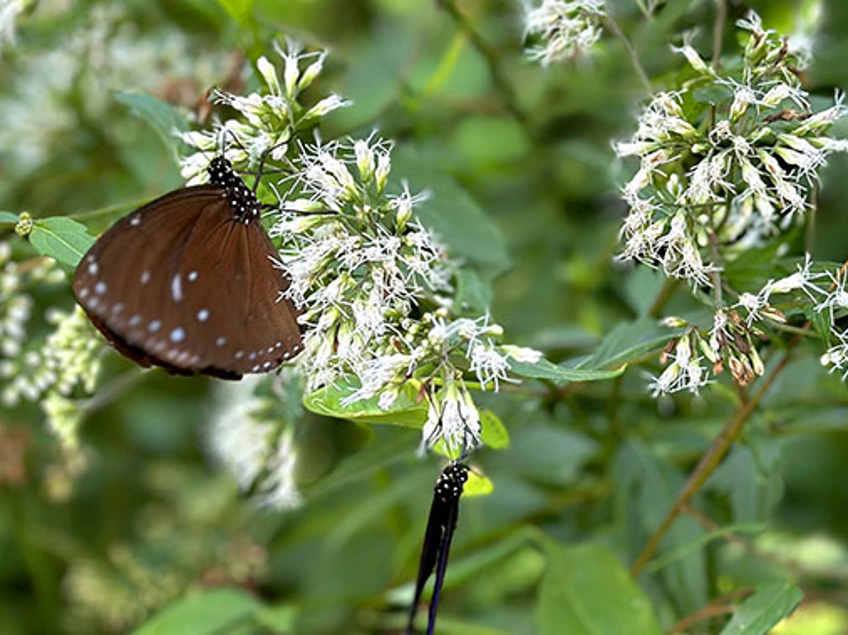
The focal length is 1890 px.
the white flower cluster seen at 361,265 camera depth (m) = 0.377
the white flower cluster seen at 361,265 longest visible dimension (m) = 0.086
